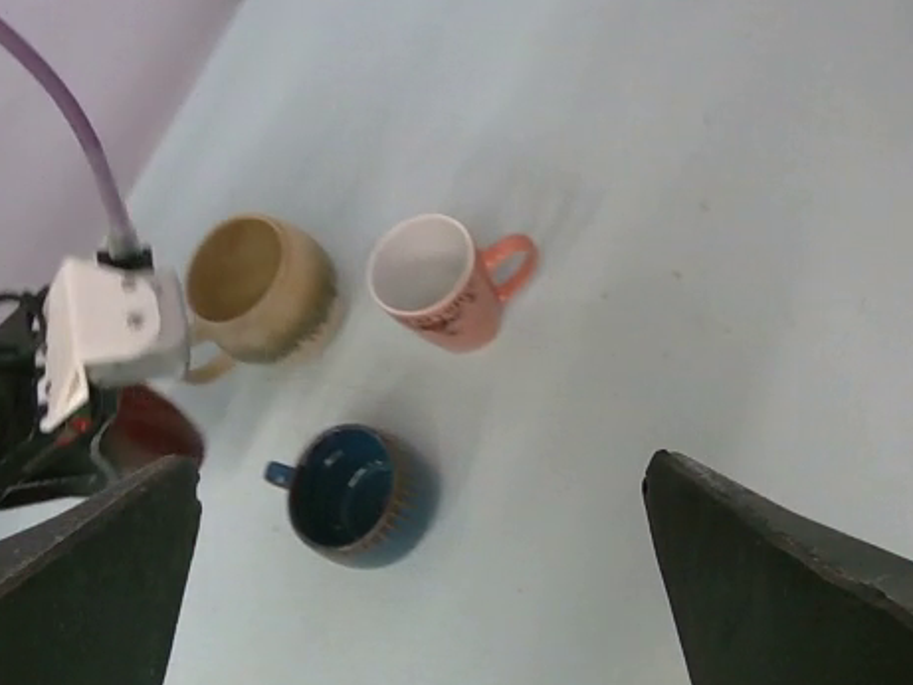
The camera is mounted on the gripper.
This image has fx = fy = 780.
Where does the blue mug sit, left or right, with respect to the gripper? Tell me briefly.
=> Left, as far as I can tell.
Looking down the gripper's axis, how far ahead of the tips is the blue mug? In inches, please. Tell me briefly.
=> Roughly 7.6 inches ahead of the tips.
